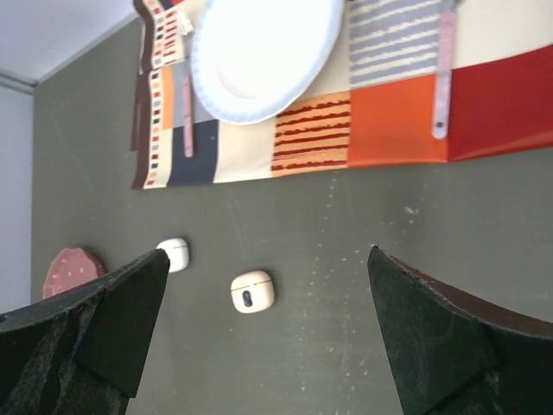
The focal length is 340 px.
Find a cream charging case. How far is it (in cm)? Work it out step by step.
Location: (252, 291)
Edge pixels: (248, 273), (257, 311)
Span in the image = √((257 − 248)² + (311 − 273)²) = 39 px
True span ≈ 4.3 cm
Depth = focal length × true span ÷ span in the image = 340 × 4.3 ÷ 39 = 37.5 cm
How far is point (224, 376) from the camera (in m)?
0.423
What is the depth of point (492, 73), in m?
0.284
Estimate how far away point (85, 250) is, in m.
0.609
